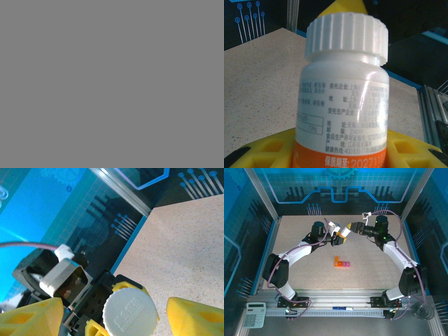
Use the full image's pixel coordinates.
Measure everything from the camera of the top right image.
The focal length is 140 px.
Seen from the camera, the bottle at (343, 91) lies at a depth of 2.0 inches.
Pixel (276, 144) has a depth from the camera of 2.6 inches.
The distance of the bottle at (343, 91) from pixel (334, 143) is about 0.7 inches.
Ranking pixel (316, 136) and pixel (276, 79) by depth, the farther comes out as pixel (276, 79).
Straight-line distance, pixel (276, 79) to pixel (296, 106): 4.7 inches.
